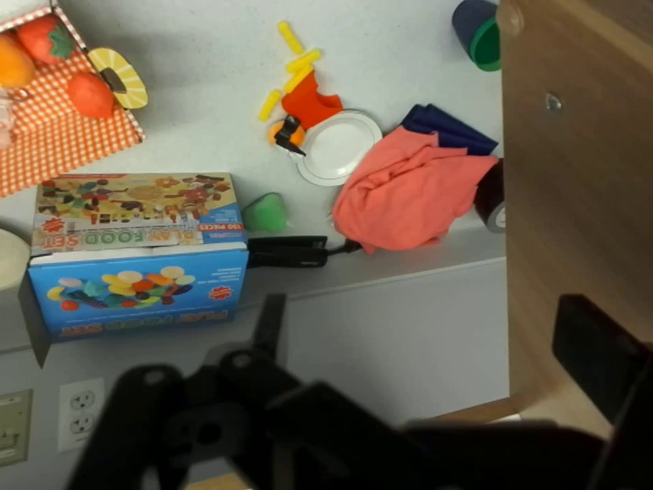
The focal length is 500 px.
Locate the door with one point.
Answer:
(622, 225)

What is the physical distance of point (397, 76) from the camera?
0.783 m

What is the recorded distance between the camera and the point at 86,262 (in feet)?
2.087

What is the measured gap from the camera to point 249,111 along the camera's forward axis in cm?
74.9

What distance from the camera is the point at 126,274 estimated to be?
2.202 ft

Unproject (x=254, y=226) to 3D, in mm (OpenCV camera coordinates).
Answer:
(-128, -32, 888)

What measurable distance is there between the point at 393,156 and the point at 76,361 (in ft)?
2.082

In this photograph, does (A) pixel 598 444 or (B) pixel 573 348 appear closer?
(A) pixel 598 444

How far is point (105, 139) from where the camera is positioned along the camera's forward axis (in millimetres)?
635

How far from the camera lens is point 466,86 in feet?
2.746

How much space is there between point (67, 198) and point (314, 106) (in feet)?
1.245

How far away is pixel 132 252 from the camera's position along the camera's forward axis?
65.9 cm

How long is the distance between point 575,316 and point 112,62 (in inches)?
21.09

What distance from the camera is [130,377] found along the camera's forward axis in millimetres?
107

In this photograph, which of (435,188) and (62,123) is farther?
(435,188)

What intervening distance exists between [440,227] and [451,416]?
0.568 metres

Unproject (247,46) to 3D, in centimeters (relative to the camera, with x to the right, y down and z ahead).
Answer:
(-10.6, -26.9, 67.6)

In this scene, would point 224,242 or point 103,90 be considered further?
point 224,242
